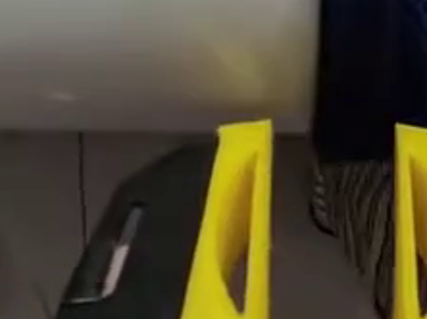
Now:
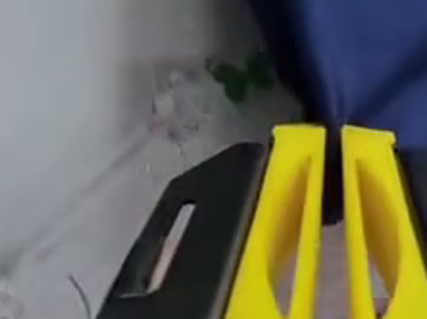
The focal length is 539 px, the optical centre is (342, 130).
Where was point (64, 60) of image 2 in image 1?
out of view
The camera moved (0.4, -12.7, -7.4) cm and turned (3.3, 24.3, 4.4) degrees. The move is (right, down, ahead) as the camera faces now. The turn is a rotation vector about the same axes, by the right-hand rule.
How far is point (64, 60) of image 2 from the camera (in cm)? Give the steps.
In image 1: out of view, so can't triangulate
Depth ≈ 21.2 cm
